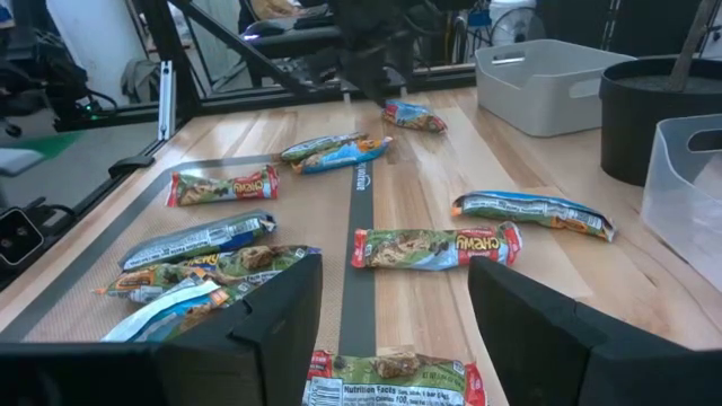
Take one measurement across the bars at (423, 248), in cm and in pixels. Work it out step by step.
Physical size ≈ 13.5 cm
Edges: (353, 252), (523, 243)
Size in the image = √((523 − 353)² + (252 − 243)²) = 170 px
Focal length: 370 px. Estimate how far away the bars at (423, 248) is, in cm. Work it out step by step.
Distance from the camera = focal length × physical size / size in the image = 370 × 13.5 / 170 = 29.4 cm
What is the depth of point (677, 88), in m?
0.34
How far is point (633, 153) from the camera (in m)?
0.35
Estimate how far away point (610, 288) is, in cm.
26.5
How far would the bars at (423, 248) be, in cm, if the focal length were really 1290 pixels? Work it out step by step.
Distance from the camera = focal length × physical size / size in the image = 1290 × 13.5 / 170 = 102.4 cm
